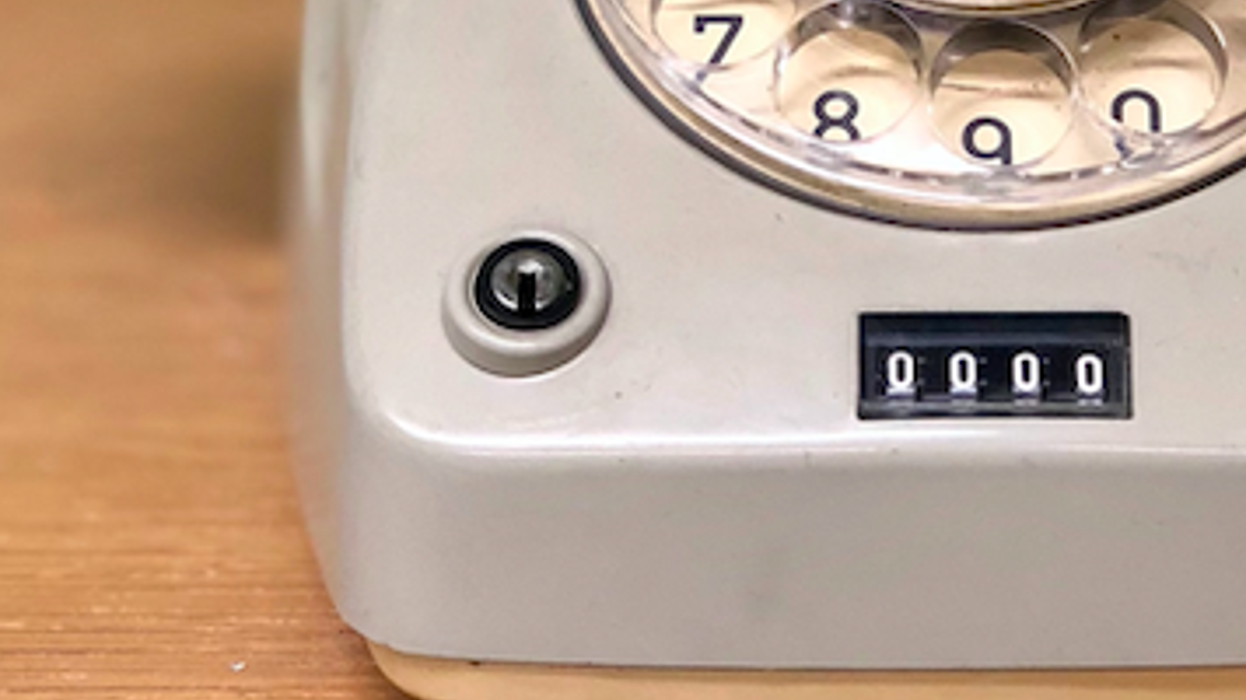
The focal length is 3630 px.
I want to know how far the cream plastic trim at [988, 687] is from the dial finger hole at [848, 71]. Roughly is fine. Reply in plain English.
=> approx 6 cm
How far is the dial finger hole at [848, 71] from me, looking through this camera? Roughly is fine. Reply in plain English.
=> 36 cm from the camera.
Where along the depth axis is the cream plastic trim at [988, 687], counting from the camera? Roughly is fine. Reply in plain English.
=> Somewhere near 34 cm.
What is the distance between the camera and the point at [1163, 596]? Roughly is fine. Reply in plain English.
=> The point at [1163, 596] sits about 34 cm away.
